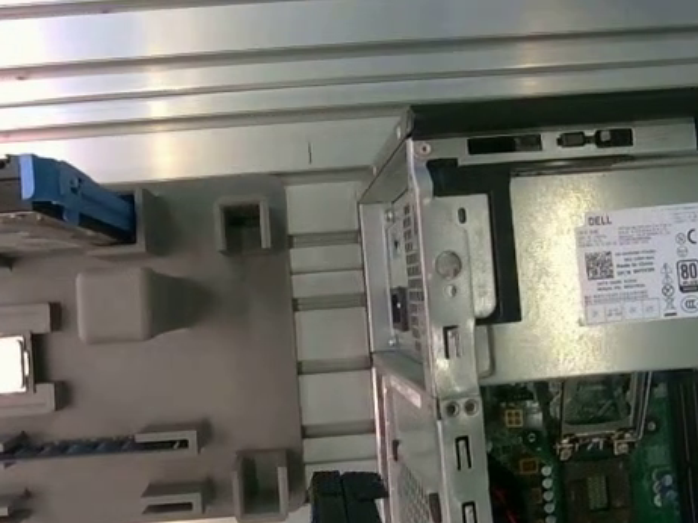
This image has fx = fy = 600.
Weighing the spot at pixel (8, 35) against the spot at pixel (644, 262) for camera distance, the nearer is the spot at pixel (644, 262).
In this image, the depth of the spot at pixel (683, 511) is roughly 371mm.
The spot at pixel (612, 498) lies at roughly 368mm from the camera.
